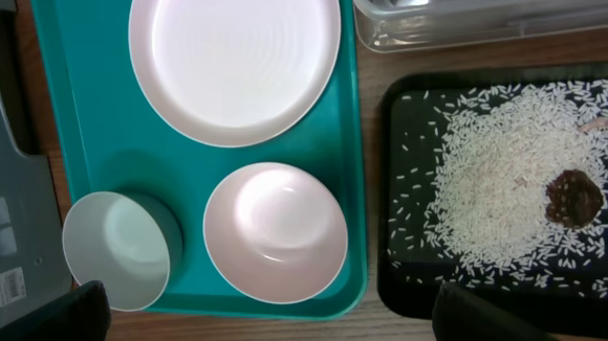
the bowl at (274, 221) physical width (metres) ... 0.120
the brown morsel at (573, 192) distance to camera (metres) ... 0.237
